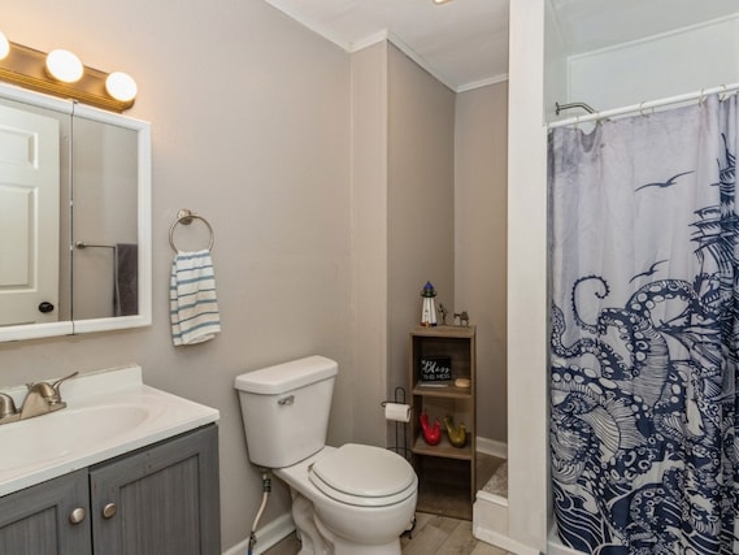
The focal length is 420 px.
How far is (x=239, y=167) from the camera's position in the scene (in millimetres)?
1792

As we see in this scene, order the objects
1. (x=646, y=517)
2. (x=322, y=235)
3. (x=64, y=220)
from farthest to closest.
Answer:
(x=322, y=235)
(x=646, y=517)
(x=64, y=220)

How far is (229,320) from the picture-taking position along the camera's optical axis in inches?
69.3

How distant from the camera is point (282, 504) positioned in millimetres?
2001

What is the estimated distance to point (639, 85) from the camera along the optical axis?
2.27 meters

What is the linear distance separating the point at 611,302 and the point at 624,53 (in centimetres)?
154

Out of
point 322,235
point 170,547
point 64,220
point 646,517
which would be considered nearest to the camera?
point 170,547

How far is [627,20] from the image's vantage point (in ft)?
6.84

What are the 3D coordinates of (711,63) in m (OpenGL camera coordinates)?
(1.73, 1.09, -2.10)

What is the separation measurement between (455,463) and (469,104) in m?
2.33

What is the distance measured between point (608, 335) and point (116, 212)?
187 centimetres

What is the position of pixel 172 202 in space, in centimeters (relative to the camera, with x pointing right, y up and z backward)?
(-73, 28, -157)

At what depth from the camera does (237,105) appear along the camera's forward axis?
1781 mm

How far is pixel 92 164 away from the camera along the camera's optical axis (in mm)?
1356

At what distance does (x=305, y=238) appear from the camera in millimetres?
2093

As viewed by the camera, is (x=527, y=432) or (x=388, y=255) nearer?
(x=527, y=432)

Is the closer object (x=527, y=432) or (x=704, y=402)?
(x=704, y=402)

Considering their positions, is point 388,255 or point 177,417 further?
point 388,255

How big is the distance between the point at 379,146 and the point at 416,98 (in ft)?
1.60

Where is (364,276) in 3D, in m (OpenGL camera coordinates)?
(-0.03, 0.01, -2.30)

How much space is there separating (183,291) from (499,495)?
1.65 meters

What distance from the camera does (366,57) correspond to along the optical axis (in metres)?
2.27

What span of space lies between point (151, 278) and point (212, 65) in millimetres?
886
